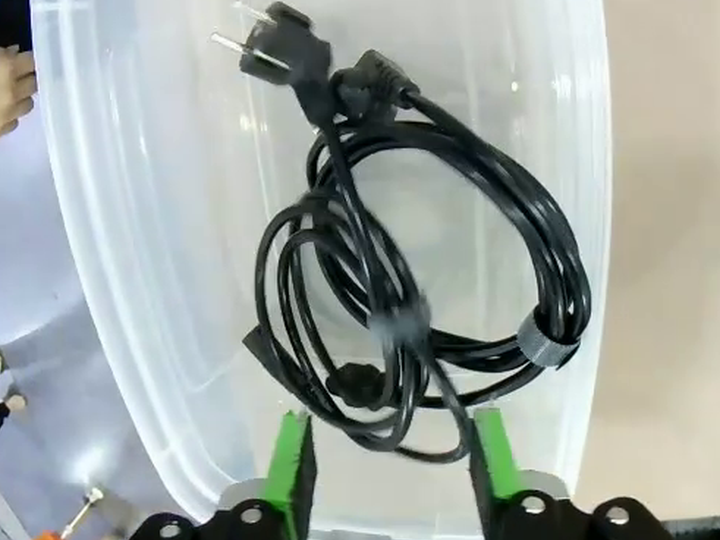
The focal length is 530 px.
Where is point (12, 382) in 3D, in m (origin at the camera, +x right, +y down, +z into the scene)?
(-1.542, 0.462, 1.961)

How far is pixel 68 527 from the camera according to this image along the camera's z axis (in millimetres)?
1976

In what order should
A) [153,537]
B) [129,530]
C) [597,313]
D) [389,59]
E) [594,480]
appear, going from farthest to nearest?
[129,530] → [594,480] → [389,59] → [597,313] → [153,537]

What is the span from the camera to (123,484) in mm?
2020

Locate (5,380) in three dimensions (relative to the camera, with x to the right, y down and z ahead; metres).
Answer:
(-1.600, 0.462, 1.978)

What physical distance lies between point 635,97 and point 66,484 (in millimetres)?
2763

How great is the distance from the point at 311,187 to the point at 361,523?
0.175 m

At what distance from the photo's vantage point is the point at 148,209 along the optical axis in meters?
0.250

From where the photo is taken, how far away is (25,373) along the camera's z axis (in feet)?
6.248

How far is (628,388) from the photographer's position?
29.4cm

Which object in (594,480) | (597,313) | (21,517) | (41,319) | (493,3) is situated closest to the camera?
(597,313)

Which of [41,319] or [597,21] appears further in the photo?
[41,319]

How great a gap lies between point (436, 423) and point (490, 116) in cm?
19.7

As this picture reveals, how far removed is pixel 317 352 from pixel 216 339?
0.198 feet

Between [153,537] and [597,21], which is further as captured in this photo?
[597,21]

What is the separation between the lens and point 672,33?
0.214 m

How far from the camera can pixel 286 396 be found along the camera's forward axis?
1.115 ft

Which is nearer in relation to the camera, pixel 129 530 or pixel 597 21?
pixel 597 21

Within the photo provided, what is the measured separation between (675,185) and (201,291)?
0.869ft

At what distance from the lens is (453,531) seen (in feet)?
0.800

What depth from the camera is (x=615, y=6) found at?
0.218 metres

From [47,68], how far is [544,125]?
232mm

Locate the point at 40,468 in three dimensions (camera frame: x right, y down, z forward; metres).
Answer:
(-1.630, 0.962, 2.211)
